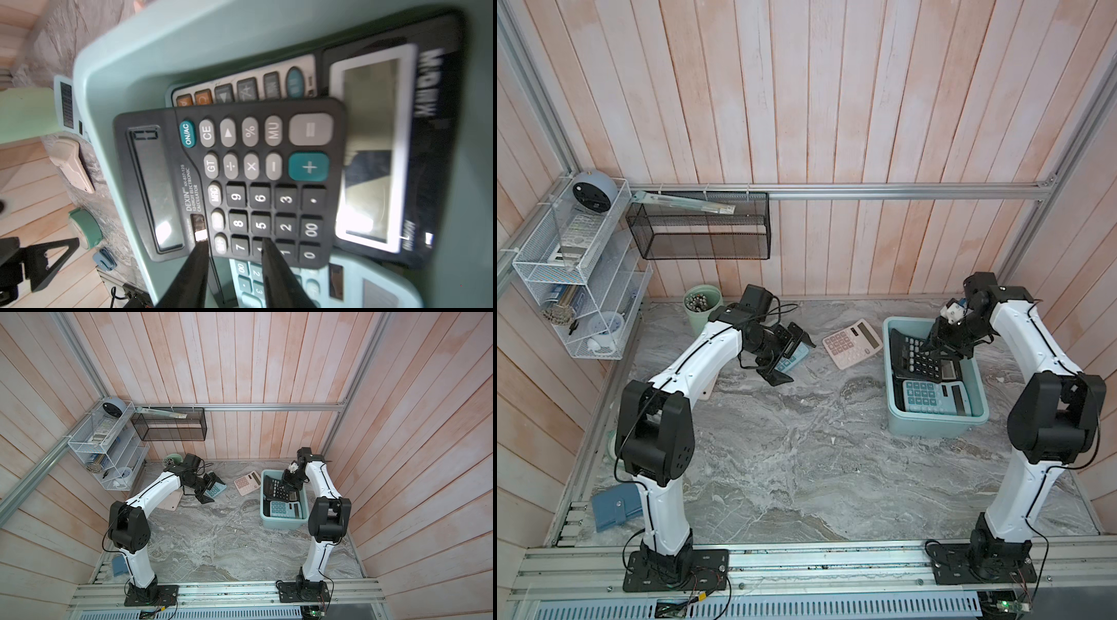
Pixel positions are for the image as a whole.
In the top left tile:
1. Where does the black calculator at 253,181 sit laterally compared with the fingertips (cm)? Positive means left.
-1.1
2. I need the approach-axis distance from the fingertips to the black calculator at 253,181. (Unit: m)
0.034
